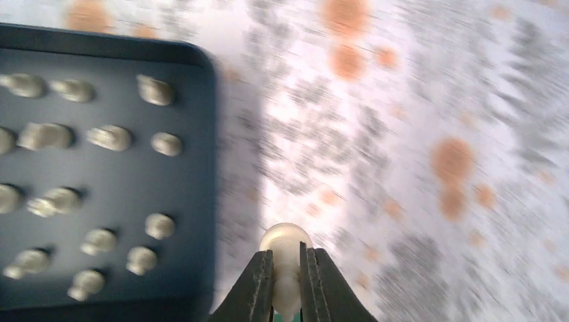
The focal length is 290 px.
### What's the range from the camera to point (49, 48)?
roughly 19.1 centimetres

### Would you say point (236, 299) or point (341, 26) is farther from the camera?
point (341, 26)

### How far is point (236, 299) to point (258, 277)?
roughly 1.1 centimetres

